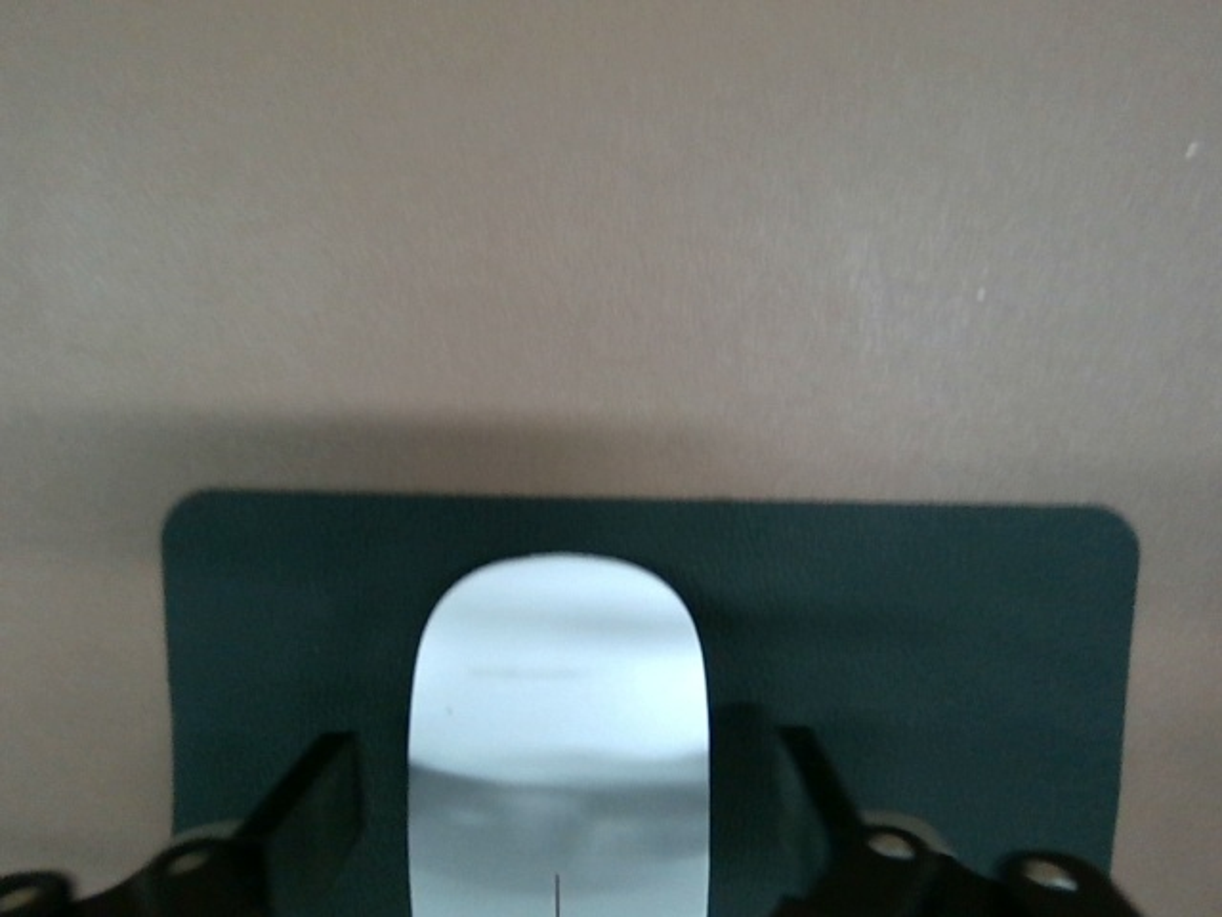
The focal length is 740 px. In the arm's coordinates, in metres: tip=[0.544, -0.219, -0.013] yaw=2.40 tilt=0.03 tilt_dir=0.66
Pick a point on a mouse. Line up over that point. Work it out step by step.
Mouse: at (558, 734)
Where the gripper would land: (570, 746)
Offset right in the picture ≈ -0.001 m
Offset up in the picture ≈ 0.011 m
Picture right, in the arm's axes = (cos(yaw), sin(yaw)) = (cos(2.40), sin(2.40)) = (-0.737, 0.675)
Picture up, in the arm's axes = (-sin(yaw), cos(yaw)) = (-0.675, -0.737)
Move = offset right × picture right + offset up × picture up = -0.001 × (-0.737, 0.675) + 0.011 × (-0.675, -0.737) = (-0.007, -0.009) m
Target = tip + move = (0.544, -0.219) + (-0.007, -0.009) = (0.537, -0.228) m
Distance to move = √((-0.007)² + (-0.009)²) = 0.011 m
Lined up already (within 0.02 m)? 0.011 < 0.02, so yes
